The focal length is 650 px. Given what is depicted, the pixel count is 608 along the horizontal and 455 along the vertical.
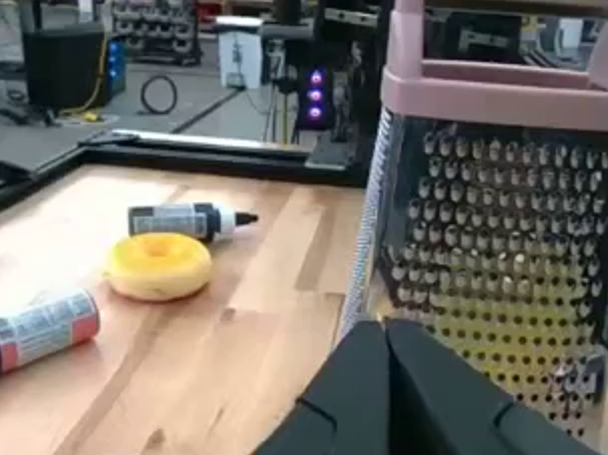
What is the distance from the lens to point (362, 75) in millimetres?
741

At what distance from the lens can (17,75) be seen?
4.757 meters

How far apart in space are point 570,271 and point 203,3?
205.77 inches

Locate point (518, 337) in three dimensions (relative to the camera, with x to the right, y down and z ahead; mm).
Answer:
(99, 51, 296)

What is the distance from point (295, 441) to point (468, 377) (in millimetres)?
26

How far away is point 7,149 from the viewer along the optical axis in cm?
387.3

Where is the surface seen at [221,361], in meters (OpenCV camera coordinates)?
(-0.054, 0.089, 0.432)

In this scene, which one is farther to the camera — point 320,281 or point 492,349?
point 320,281

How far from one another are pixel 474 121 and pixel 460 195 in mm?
32

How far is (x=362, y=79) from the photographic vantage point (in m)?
0.744

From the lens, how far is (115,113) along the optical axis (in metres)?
4.669

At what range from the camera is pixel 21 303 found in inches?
19.48

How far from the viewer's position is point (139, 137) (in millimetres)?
900

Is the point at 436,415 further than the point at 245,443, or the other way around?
the point at 245,443

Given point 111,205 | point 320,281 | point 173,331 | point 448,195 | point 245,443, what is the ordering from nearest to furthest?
point 448,195 → point 245,443 → point 173,331 → point 320,281 → point 111,205

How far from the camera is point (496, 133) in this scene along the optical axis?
27.0 centimetres

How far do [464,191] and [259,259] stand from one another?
329mm

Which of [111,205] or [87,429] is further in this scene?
[111,205]

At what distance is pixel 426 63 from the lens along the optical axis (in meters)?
0.330

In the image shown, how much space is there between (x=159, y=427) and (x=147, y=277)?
5.74 inches

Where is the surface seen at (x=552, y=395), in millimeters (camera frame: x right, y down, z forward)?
(116, 79, 298)

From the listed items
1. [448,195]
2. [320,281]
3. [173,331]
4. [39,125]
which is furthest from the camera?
[39,125]

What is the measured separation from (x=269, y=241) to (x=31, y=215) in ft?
0.808
